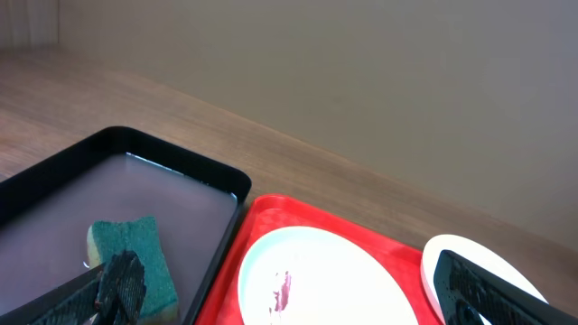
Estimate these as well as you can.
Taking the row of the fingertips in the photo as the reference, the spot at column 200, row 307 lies below it.
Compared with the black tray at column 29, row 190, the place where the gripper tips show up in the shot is lower.
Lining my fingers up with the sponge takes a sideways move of 143 mm left.
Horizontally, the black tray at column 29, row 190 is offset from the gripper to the left.
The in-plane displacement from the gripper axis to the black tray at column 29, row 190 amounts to 232 mm left and 63 mm down.
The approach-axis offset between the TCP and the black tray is 150 mm.
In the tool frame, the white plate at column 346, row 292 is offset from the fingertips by 61 mm right, 191 mm down and 151 mm forward.
